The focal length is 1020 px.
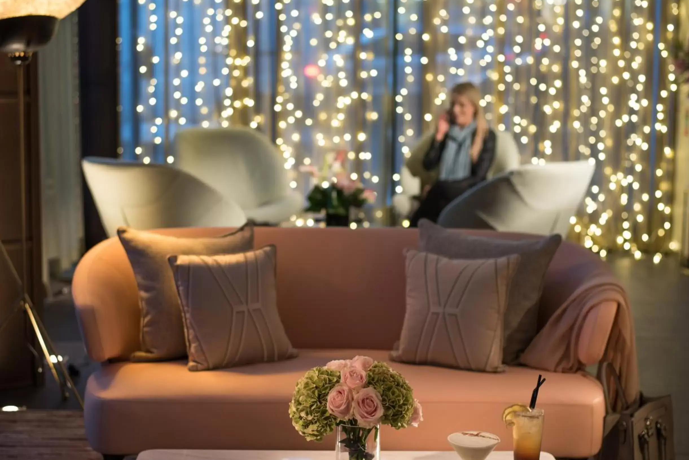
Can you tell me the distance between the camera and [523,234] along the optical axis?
3542mm

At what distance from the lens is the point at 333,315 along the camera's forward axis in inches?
137

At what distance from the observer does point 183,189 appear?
518cm

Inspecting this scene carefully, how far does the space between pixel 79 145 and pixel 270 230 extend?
4327 mm

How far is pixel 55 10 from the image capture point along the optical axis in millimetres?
3826

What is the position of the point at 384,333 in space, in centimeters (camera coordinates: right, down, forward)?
(14, 35, 346)

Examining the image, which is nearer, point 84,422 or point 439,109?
point 84,422

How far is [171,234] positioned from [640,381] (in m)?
2.23

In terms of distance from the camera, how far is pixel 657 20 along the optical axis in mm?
7952

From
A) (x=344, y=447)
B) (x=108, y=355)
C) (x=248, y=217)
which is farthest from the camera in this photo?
(x=248, y=217)

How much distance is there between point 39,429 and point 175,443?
1.06m

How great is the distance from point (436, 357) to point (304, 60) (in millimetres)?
5135

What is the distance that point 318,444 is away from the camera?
286 cm

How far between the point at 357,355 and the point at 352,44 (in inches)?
229

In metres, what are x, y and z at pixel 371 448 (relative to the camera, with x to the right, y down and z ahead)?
(0.06, 0.46, 2.14)

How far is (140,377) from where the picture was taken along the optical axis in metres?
2.98

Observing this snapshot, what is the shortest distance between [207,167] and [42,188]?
1035 mm

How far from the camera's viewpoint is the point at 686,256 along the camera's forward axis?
297 inches

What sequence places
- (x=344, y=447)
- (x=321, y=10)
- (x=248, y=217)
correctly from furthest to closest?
1. (x=321, y=10)
2. (x=248, y=217)
3. (x=344, y=447)

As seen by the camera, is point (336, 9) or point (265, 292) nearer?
point (265, 292)

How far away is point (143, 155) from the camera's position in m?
7.92

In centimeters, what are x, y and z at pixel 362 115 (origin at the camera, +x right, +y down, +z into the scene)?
(14, -89, 800)

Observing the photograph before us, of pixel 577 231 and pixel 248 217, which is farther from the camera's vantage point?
pixel 577 231
